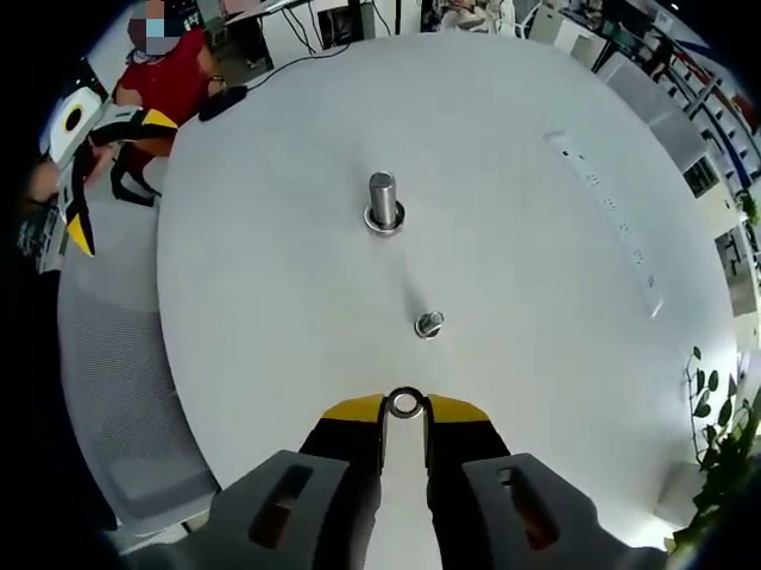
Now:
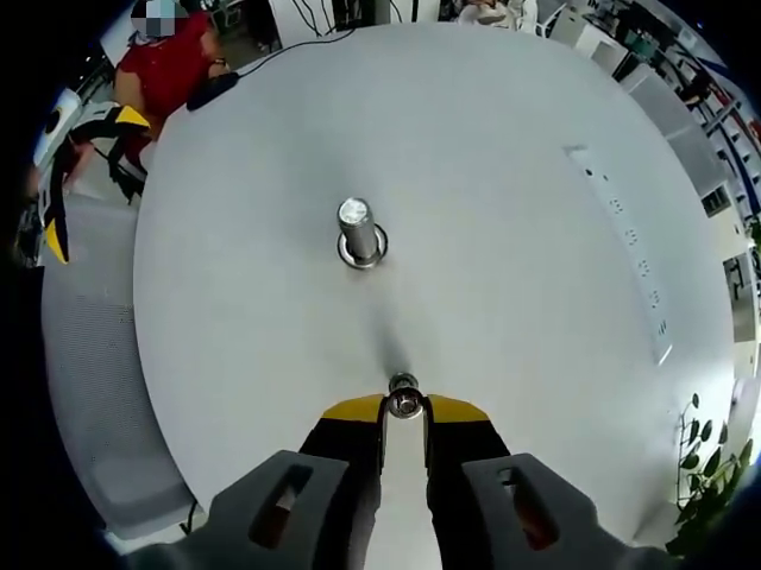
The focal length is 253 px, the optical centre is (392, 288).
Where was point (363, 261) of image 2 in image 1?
[386, 227]
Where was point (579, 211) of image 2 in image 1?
[562, 186]
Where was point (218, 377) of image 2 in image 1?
[249, 349]
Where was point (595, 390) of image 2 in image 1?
[598, 337]
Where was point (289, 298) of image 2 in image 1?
[320, 268]
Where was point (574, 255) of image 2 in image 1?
[561, 221]
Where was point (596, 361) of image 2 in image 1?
[594, 310]
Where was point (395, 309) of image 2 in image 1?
[414, 269]
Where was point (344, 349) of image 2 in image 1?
[372, 306]
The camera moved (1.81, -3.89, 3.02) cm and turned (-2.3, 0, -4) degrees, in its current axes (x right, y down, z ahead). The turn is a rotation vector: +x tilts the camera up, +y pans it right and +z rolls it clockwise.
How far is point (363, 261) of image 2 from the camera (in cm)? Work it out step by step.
Same point in image 1: (386, 227)
Lens distortion: small
Corrected for the turn = (386, 227) rotated by (2.3, 0, 4) degrees = (391, 216)
Disparity in y = 216 - 261 = -45 px
Pixels from centre = 216 - 288 = -72 px
Depth = (focal length × move down - pixels from centre × move ahead) / disparity = (253 × (-3.89) - (-72) × 3.02) / (-45) = (-984.17 - (-217.44)) / (-45) = -766.73 / (-45) = 17.0 cm
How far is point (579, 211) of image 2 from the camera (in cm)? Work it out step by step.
Same point in image 1: (562, 186)
Lens distortion: too large to triangulate
Depth by eye ≈ 20.4 cm
